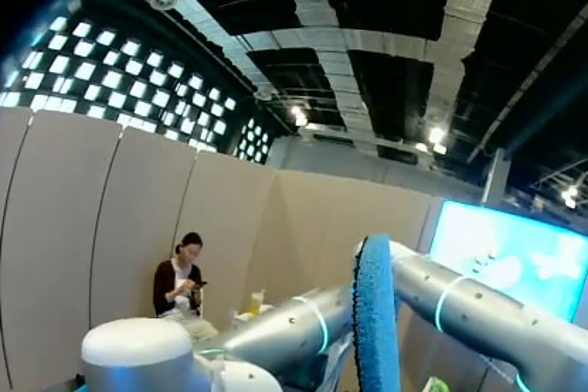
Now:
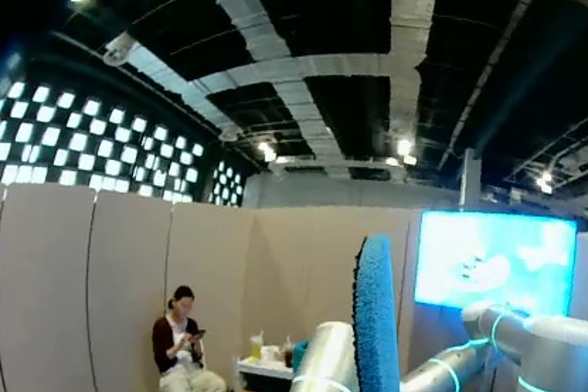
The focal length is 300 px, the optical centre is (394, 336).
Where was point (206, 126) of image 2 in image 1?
[242, 82]
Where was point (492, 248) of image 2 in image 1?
[506, 248]
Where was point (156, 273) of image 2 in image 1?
[169, 217]
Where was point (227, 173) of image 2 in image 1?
[255, 130]
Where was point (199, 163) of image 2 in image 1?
[229, 117]
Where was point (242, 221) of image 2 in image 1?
[263, 179]
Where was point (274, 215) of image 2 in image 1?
[295, 179]
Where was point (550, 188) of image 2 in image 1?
[574, 203]
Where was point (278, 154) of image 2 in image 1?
[309, 121]
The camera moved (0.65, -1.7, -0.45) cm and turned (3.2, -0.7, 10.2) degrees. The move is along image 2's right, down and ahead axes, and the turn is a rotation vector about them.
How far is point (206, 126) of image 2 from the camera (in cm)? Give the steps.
Same point in image 1: (242, 82)
Lens distortion: too large to triangulate
Depth ≈ 385.7 cm
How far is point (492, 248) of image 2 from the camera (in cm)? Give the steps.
Same point in image 1: (506, 248)
Lens distortion: too large to triangulate
Depth ≈ 176.6 cm
